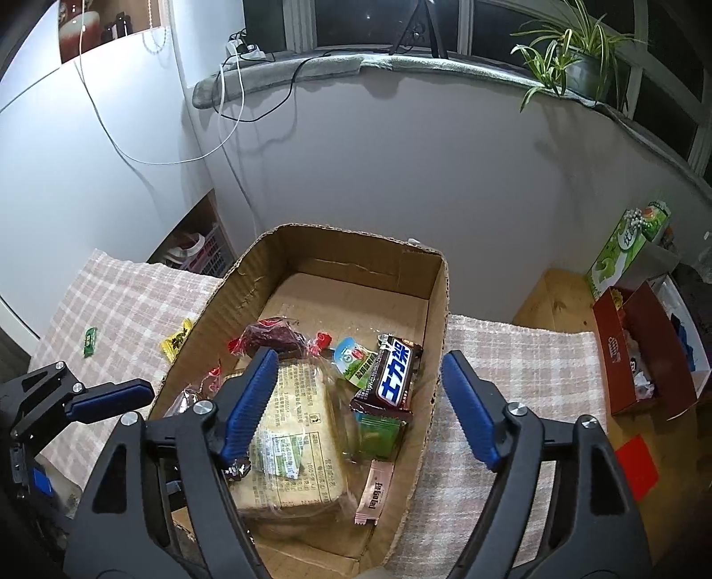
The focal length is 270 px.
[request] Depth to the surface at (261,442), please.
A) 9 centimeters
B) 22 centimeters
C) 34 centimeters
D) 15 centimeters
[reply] D
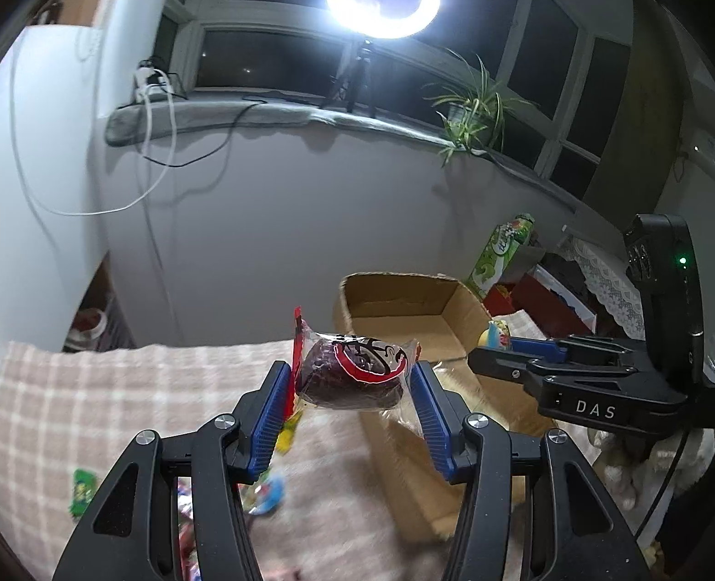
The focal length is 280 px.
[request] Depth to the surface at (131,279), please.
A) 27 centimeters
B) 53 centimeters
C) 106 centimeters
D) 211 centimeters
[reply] B
